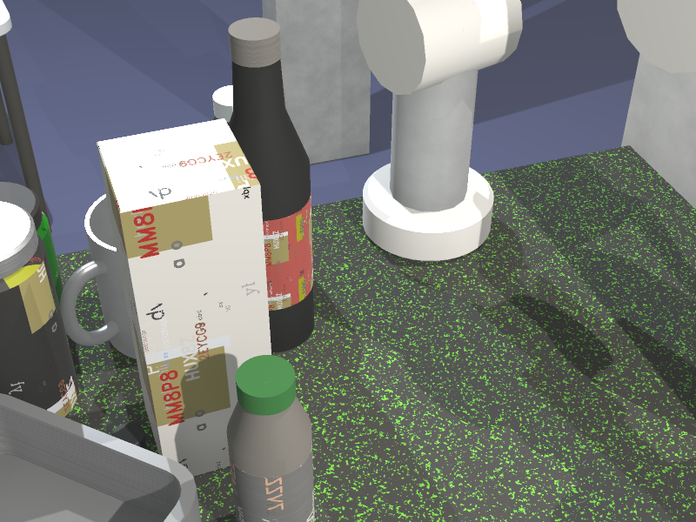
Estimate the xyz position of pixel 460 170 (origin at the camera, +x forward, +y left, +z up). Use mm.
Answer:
(755, -86, 69)

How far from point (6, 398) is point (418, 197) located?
0.335 meters

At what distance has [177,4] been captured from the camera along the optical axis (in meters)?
2.837

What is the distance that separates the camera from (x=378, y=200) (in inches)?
30.68

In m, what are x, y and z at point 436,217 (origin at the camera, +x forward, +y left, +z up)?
(0.761, -0.068, 0.033)

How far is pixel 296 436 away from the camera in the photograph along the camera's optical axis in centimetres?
50.9

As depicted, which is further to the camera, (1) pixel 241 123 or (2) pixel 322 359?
(2) pixel 322 359

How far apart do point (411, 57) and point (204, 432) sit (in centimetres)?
28.3

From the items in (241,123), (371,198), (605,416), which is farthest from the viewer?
(371,198)

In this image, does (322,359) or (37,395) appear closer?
(37,395)

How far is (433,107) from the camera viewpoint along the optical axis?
710mm

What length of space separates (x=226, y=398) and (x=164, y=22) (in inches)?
91.88

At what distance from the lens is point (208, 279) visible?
1.711 ft

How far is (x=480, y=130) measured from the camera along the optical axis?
2.301 metres

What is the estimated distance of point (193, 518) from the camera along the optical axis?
1.770ft

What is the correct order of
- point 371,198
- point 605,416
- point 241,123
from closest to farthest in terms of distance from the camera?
1. point 241,123
2. point 605,416
3. point 371,198

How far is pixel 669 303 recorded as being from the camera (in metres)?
0.737

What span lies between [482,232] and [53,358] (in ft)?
1.121

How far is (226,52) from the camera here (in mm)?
2607

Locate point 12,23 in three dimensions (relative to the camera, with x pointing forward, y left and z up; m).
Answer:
(2.744, 0.927, 0.658)

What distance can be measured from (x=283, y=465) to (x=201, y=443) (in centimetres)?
10.0

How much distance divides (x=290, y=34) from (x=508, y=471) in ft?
4.923
